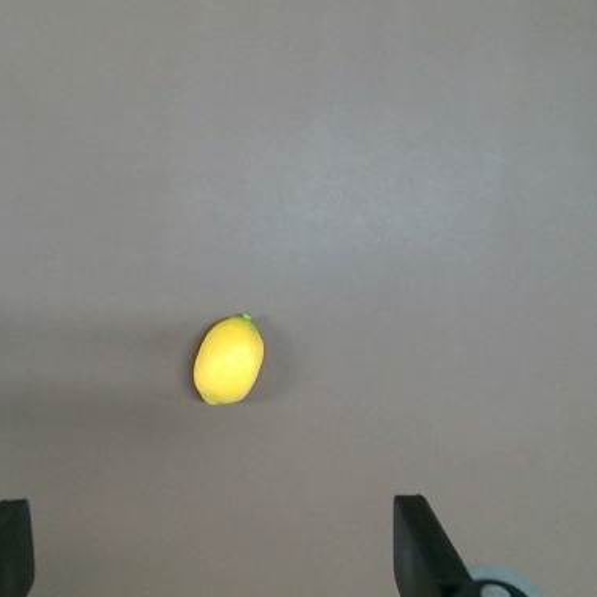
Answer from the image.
Estimate depth: the lemon. [millimeters]

Around 573 millimetres.

Am I right that the lemon is wider than 100 millimetres? Return a boolean.

False

